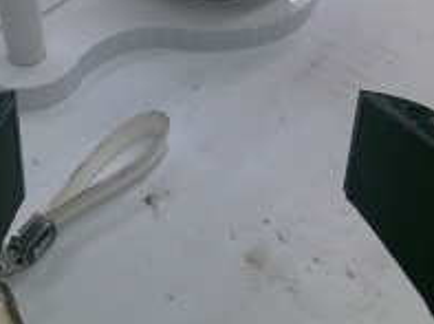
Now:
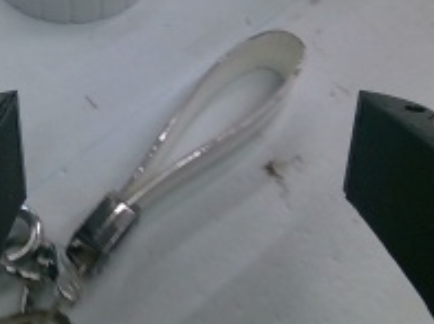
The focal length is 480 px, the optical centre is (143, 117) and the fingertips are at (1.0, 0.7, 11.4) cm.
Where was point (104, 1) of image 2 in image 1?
[46, 95]
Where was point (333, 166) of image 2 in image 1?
[191, 196]
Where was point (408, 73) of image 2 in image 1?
[253, 135]
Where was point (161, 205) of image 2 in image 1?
[74, 223]
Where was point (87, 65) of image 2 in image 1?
[34, 137]
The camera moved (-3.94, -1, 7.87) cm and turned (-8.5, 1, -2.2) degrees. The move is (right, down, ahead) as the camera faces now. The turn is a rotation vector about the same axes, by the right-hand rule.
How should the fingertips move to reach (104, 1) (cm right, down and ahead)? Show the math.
Same point in image 1: (46, 95)
Lens distortion: small
Corrected for the turn = (46, 95) rotated by (8.5, -1, 2.2) degrees = (38, 18)
Shift in x = 38 - 104 = -66 px
Pixels from centre = 38 - 143 = -105 px
Depth = (focal length * move right - pixels from centre * move ahead) / shift = (480 * (-3.94) - (-105) * 7.87) / (-66) = (-1891.2 - (-826.35)) / (-66) = -1064.85 / (-66) = 16.1 cm
Right of the camera = (x - centre x) * depth / focal length = (104 - 143) * 16.1 / 480 = -1.3 cm
Down from the camera = (y - centre y) * depth / focal length = (1 - 117) * 16.1 / 480 = -3.9 cm
Offset = (right, down, depth) - fingertips = (-1.3, -3.9, 16.1) - (1.0, 0.7, 11.4) = (-2.3, -4.6, 4.7) cm
Is that point where the fingertips would close? no
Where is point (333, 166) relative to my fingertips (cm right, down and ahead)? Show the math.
Same point in image 1: (191, 196)
Lens distortion: small
Corrected for the turn = (191, 196) rotated by (8.5, -1, 2.2) degrees = (180, 126)
Shift in x = 180 - 333 = -153 px
Pixels from centre = 180 - 143 = 37 px
Depth = (focal length * move right - pixels from centre * move ahead) / shift = (480 * (-3.94) - 37 * 7.87) / (-153) = (-1891.2 - 291.19) / (-153) = -2182.39 / (-153) = 14.3 cm
Right of the camera = (x - centre x) * depth / focal length = (333 - 143) * 14.3 / 480 = 5.7 cm
Down from the camera = (y - centre y) * depth / focal length = (166 - 117) * 14.3 / 480 = 1.5 cm
Offset = (right, down, depth) - fingertips = (5.7, 1.5, 14.3) - (1.0, 0.7, 11.4) = (4.7, 0.8, 2.9) cm
Is that point where the fingertips would close? no
